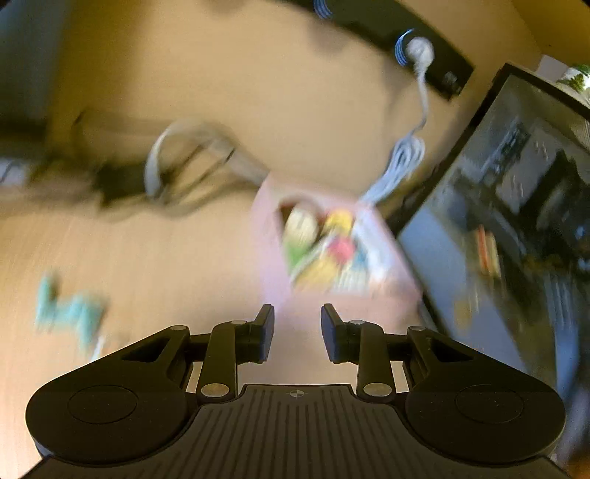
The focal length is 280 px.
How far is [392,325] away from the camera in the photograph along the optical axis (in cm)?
35.7

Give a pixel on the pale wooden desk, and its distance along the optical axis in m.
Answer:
(148, 258), 0.275 m

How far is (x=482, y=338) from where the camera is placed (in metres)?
0.30

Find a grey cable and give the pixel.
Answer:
(402, 162)

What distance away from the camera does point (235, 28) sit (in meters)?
0.26

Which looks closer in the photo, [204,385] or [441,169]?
[204,385]

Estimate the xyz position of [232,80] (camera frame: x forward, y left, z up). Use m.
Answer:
(0.308, 0.086, 0.214)

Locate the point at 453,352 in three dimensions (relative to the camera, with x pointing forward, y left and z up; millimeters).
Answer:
(73, -50, -35)

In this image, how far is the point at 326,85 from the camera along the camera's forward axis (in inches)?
13.49

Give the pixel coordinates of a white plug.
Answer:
[419,50]

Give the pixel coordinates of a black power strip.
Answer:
(435,63)

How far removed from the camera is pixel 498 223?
1.074 ft

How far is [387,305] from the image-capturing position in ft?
1.03

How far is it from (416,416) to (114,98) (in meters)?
0.42

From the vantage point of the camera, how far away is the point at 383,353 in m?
0.08

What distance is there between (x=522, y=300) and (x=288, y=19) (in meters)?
0.47

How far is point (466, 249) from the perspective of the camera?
35.6 cm

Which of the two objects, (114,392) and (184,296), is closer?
(114,392)

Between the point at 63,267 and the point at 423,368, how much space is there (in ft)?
1.03

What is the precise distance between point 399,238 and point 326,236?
0.632 ft
